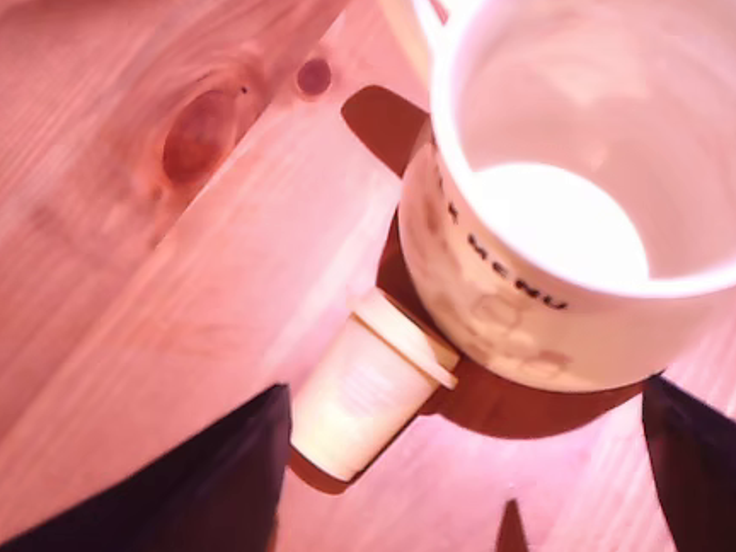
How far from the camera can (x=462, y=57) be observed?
0.160m

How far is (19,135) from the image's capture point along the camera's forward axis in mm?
255

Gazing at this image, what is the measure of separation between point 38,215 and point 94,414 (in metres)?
0.065

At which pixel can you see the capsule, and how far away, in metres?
(372, 389), 0.200 metres

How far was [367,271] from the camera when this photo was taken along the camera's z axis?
0.783ft

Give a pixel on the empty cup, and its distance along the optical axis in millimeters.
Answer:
[634,143], 223 millimeters

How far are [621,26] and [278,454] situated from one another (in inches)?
5.35

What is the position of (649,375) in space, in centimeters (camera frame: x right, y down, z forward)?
(8.0, 2.8, 21.6)

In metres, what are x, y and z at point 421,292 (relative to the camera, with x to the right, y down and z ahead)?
(0.014, 0.004, 0.206)

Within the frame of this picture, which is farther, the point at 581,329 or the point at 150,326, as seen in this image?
the point at 150,326

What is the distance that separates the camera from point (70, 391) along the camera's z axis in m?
0.231

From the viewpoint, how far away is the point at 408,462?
0.222 metres

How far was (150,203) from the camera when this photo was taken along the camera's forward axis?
24.7 centimetres

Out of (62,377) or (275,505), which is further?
(62,377)

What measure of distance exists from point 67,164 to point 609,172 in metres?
0.171

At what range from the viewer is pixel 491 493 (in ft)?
0.718

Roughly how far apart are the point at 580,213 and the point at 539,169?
0.064 feet

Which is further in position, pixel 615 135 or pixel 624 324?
pixel 615 135

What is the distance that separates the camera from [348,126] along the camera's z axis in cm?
25.3
